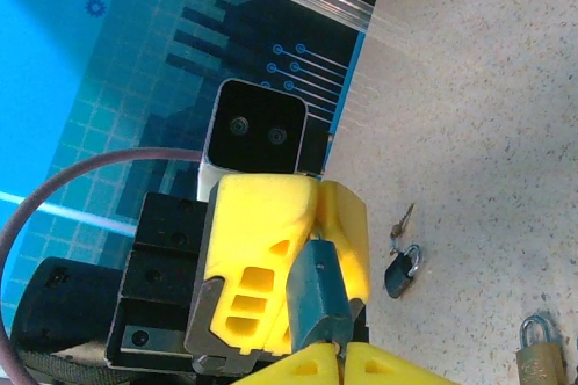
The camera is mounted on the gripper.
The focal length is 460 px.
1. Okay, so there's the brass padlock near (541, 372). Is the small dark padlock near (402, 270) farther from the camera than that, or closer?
Farther.
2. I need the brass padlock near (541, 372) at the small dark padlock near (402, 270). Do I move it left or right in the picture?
Left.
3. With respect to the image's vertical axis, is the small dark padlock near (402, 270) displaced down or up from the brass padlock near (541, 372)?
Up.
